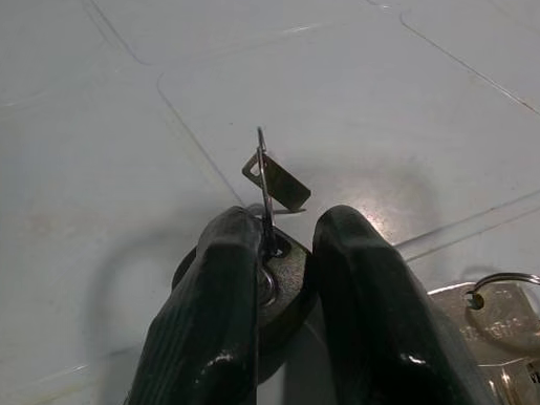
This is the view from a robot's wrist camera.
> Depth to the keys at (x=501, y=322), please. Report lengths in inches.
Around 3.8 in.
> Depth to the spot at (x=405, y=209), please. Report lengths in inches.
Around 4.9 in.
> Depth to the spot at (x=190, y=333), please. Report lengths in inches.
Around 2.4 in.
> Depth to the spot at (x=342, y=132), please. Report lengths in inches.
Around 5.7 in.
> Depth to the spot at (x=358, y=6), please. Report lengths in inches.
Around 7.8 in.
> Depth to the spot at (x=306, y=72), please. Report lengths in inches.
Around 6.4 in.
